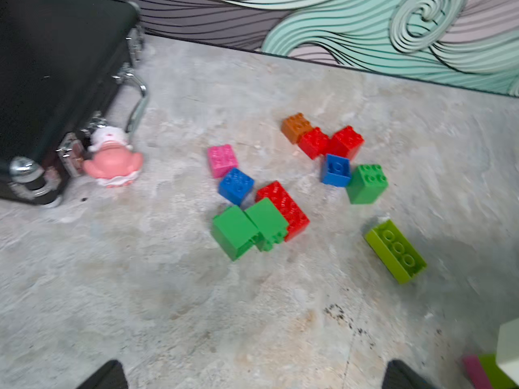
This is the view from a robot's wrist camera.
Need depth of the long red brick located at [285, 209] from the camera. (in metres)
0.31 metres
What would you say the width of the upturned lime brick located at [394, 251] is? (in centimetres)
4 centimetres
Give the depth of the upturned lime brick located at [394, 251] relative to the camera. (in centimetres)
31 centimetres
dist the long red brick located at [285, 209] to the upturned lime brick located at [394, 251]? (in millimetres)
132 millimetres
